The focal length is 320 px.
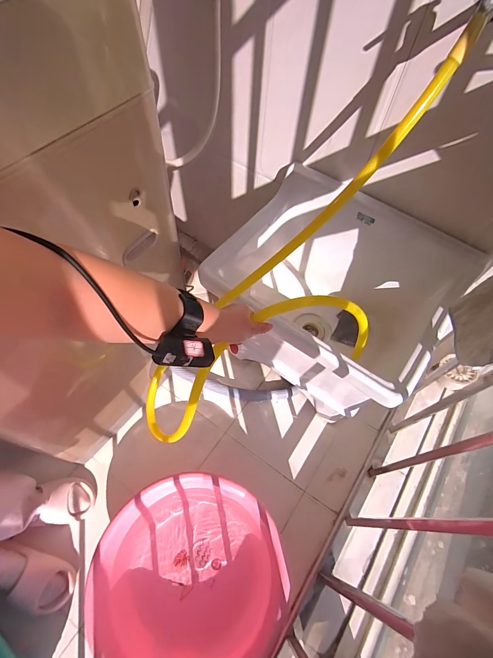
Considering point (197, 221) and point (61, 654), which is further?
point (197, 221)

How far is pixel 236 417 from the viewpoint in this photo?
3.437 ft

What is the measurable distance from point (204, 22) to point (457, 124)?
1.848 ft

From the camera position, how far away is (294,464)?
3.216 ft

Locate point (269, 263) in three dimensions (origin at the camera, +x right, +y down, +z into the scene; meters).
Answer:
(0.046, -0.128, 0.658)

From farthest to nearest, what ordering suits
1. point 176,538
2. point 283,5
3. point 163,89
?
point 163,89 > point 176,538 > point 283,5

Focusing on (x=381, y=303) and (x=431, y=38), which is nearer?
(x=431, y=38)

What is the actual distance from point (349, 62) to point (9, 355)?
0.82m

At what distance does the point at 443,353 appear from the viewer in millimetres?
881

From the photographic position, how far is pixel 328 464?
98.3 centimetres

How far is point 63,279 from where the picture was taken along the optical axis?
258 mm

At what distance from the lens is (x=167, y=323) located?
37.0 cm

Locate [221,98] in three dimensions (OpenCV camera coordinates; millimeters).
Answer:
(-68, -609, 900)

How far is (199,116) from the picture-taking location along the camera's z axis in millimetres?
969

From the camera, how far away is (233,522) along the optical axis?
855mm

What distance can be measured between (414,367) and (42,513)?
974 mm

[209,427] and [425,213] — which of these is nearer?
[425,213]

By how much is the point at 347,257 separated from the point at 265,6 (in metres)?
0.56

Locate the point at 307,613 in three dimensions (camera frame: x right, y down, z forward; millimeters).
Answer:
(129, 603, 647)

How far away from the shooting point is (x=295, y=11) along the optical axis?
679 mm

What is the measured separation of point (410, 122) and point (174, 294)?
1.471 feet

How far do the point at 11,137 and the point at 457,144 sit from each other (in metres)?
0.75

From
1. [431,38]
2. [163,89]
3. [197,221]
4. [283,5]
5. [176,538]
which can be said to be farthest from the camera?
[197,221]
